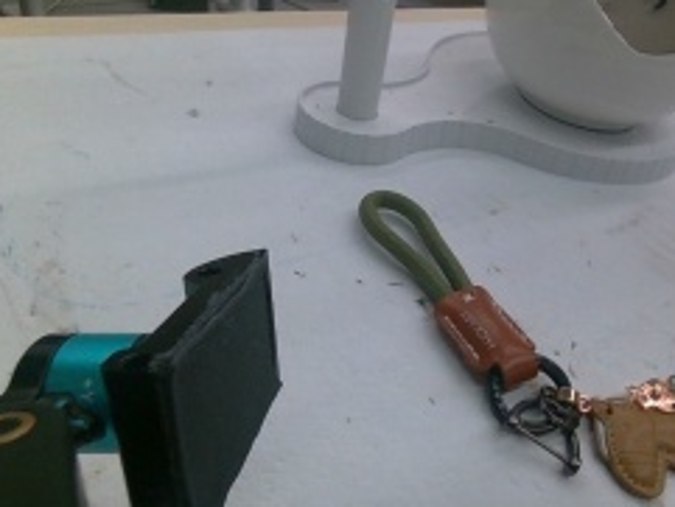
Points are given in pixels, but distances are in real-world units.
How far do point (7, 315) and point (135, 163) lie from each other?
92mm

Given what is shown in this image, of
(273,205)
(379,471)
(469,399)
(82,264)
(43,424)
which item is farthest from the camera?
(273,205)

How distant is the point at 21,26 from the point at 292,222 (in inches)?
8.21

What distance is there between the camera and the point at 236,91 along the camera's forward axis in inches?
13.12

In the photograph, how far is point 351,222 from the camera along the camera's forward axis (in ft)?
0.84

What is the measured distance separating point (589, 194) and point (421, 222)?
110mm

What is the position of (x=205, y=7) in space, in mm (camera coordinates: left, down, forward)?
(417, -802, 2109)

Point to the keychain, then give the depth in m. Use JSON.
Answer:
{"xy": [497, 354], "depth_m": 0.191}

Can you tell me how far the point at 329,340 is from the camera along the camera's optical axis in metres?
0.20

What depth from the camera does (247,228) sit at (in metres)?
0.25

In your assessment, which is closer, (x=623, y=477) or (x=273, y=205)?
(x=623, y=477)

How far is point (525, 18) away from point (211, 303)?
0.27 metres

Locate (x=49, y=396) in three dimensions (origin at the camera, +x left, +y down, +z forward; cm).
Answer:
(3.5, 1.8, 7.9)

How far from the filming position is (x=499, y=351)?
191 millimetres

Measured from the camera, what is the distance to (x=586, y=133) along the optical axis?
1.065 feet

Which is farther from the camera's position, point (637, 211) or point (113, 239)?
point (637, 211)

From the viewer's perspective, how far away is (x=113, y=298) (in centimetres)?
20.9

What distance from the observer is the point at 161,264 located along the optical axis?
0.22 m
